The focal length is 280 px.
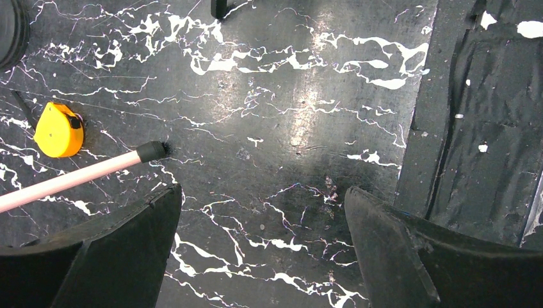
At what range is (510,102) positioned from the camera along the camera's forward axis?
0.678 feet

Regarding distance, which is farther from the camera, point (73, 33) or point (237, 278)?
point (73, 33)

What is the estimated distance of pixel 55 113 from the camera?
32.2 cm

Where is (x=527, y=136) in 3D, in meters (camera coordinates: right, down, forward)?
(0.195, -0.015, 0.204)

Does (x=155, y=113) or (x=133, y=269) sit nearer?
(x=133, y=269)

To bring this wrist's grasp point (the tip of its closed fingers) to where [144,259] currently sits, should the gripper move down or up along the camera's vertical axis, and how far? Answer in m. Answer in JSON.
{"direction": "down", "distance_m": 0.021}

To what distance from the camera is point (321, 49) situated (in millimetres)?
245

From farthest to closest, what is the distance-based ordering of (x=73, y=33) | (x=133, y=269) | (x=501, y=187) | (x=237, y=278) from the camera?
1. (x=73, y=33)
2. (x=237, y=278)
3. (x=501, y=187)
4. (x=133, y=269)

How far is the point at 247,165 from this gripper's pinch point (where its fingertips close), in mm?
124

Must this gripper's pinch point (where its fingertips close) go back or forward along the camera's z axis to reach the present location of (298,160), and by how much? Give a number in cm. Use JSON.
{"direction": "forward", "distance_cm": 10.7}

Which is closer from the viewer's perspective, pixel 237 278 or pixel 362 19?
pixel 362 19

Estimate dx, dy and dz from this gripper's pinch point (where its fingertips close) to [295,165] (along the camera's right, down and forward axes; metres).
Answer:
(0.029, -0.009, 0.108)

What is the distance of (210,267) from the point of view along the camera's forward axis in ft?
0.96

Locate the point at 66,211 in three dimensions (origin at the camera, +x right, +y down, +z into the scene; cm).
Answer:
(-25.8, 7.1, 35.3)

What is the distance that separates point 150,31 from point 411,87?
0.27 metres

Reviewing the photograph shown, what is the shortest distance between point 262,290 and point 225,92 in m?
0.20

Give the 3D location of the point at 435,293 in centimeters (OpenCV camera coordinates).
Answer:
(4.3, 3.5, 7.0)

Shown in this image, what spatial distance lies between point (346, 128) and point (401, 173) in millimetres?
60

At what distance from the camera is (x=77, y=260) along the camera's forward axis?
6.7cm

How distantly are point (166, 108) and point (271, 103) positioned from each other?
0.387 ft

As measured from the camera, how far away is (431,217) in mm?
228

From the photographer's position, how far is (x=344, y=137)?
9.57 inches

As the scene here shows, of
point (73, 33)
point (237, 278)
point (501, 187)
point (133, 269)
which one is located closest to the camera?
point (133, 269)

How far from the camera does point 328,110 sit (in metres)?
0.25

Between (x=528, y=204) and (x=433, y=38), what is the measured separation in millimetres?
145

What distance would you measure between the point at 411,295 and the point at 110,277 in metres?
0.09

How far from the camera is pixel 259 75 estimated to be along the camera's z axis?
0.865ft
